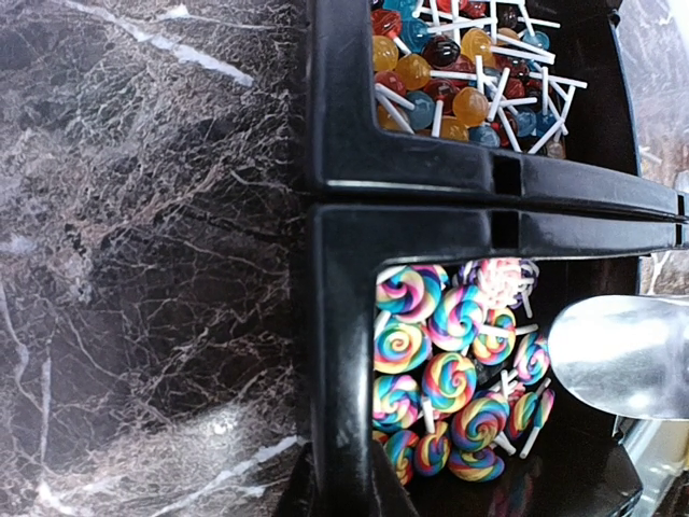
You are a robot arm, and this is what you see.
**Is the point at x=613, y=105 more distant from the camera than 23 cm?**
No

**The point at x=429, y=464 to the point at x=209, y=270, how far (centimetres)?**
11.5 cm

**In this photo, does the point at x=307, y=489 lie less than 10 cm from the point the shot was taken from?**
Yes

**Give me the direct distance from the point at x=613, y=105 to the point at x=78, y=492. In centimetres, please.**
29.0 cm

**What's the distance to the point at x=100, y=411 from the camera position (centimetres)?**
10.6 cm

